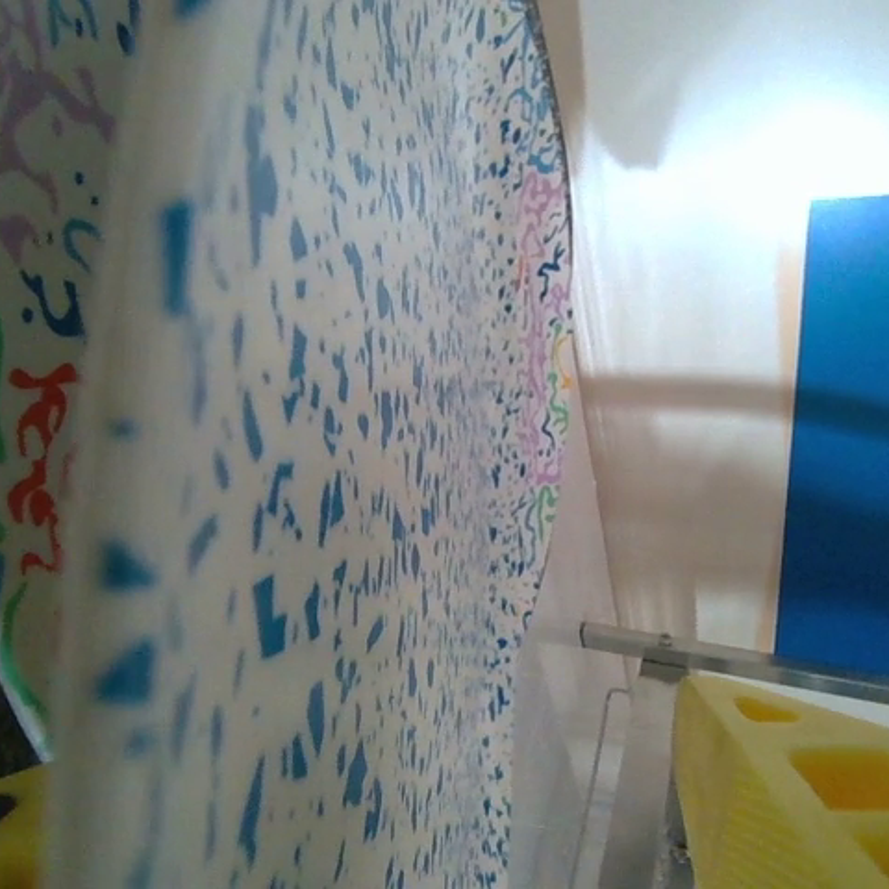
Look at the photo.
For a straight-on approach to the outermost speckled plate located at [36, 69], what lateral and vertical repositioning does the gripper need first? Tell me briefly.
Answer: Go 5.8 cm left and 7.5 cm up.
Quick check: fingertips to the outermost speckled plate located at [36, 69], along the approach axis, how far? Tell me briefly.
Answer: 3.0 cm from the fingertips.
